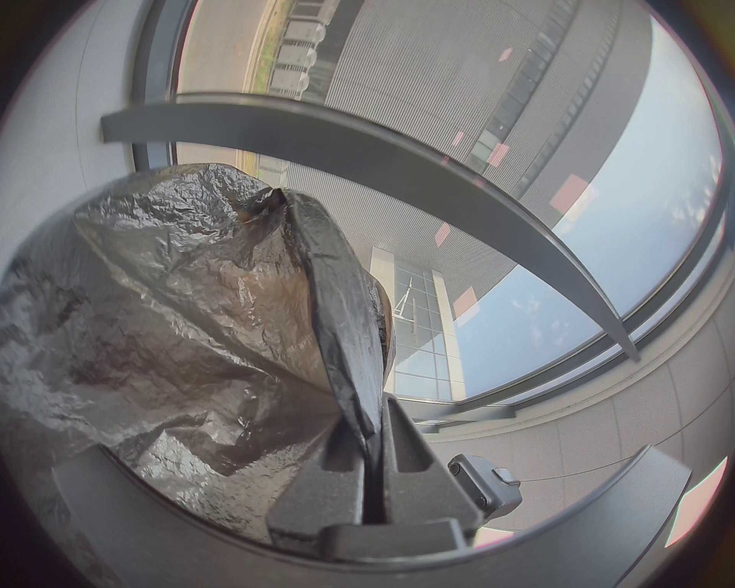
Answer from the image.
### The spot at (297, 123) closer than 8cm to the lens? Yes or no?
No

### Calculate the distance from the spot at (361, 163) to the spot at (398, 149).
Roughly 4cm in a straight line.

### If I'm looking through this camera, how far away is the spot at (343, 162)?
Close to 20cm.

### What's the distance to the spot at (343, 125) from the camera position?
Around 17cm.

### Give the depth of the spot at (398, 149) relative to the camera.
Looks like 18cm.

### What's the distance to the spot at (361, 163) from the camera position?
Depth: 20cm.

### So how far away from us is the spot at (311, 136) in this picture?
That's 18cm.

